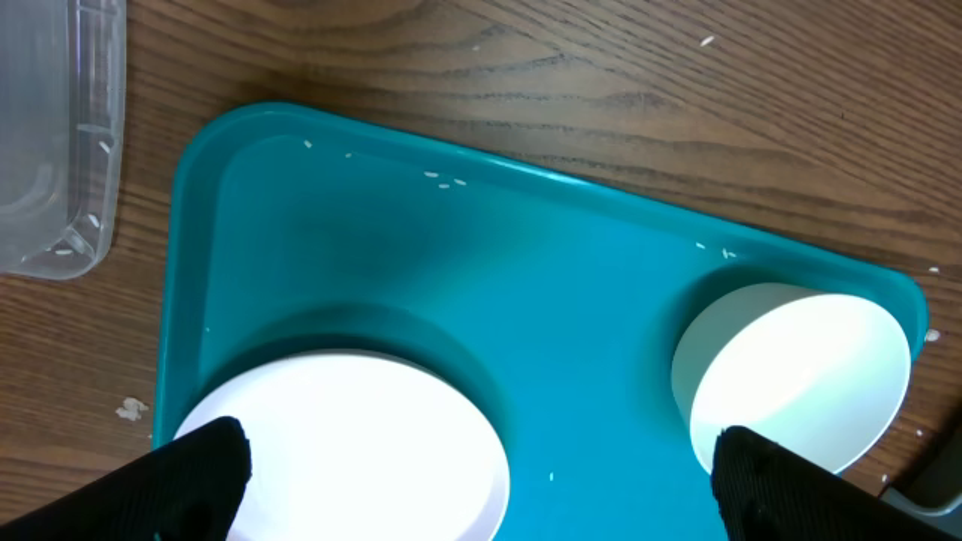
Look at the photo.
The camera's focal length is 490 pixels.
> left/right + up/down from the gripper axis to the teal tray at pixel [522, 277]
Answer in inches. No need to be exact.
1 in right / 2 in down
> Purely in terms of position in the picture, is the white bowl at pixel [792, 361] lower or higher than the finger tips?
higher
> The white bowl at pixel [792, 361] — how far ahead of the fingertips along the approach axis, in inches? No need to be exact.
6 in
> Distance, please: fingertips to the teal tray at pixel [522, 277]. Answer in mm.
168 mm
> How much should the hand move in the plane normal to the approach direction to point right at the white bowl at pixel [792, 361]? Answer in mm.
184 mm right / 102 mm down
